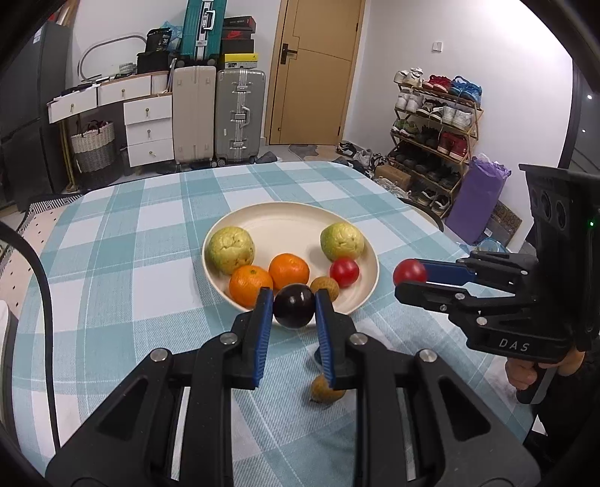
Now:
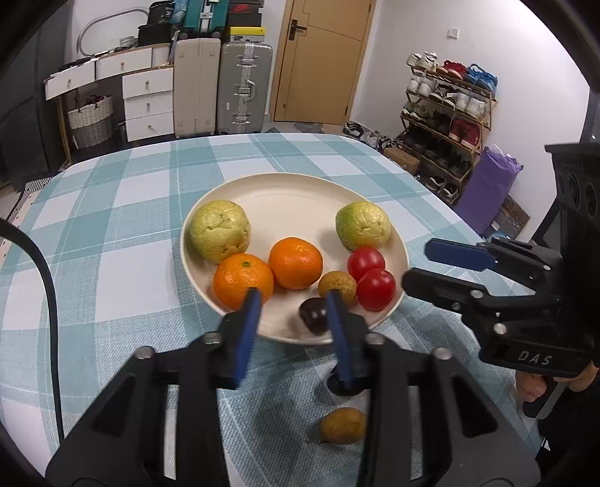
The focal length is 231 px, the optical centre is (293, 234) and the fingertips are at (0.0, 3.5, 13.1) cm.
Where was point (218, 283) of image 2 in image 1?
[233, 286]
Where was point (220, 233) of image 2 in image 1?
[233, 250]
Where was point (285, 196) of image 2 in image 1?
[281, 220]
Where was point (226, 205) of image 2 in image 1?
[236, 230]
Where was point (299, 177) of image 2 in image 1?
[292, 204]
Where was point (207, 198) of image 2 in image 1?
[219, 225]
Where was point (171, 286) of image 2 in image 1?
[195, 292]
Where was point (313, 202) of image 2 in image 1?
[303, 224]
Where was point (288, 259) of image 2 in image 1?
[282, 269]
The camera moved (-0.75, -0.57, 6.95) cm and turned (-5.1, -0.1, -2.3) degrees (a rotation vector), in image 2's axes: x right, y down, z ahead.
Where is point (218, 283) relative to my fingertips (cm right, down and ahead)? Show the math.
In image 1: (233, 286)
Lens distortion: small
With the camera's turn undone = (233, 286) rotated by (5.1, 0.1, 2.3) degrees = (233, 262)
Disparity in y = 262 - 283 = -21 px
Pixels from centre = 262 - 234 = 28 px
Depth = (focal length * move down - pixels from centre * move ahead) / disparity = (231 * (-0.57) - 28 * 6.95) / (-21) = (-131.67 - 194.6) / (-21) = -326.27 / (-21) = 15.5 cm
Right of the camera ≈ -5.4 cm
Down from the camera ≈ 3.5 cm
Offset = (right, down, depth) - fingertips = (-5.4, 3.5, 15.5) - (0.0, 3.5, 13.1) = (-5.4, 0.0, 2.4) cm
Would closing now pinch that exact spot? no
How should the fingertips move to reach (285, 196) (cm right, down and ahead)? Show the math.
In image 1: (281, 220)
Lens distortion: small
With the camera's turn undone = (281, 220) rotated by (5.1, 0.1, 2.3) degrees = (282, 199)
Disparity in x = 282 - 285 = -3 px, too small to triangulate
Depth by eye ≈ 29.5 cm
Right of the camera = (x - centre x) * depth / focal length = (285 - 293) * 29.5 / 231 = -1.0 cm
Down from the camera = (y - centre y) * depth / focal length = (196 - 234) * 29.5 / 231 = -4.9 cm
Offset = (right, down, depth) - fingertips = (-1.0, -4.9, 29.5) - (0.0, 3.5, 13.1) = (-1.0, -8.4, 16.4) cm
Would closing now pinch that exact spot? no
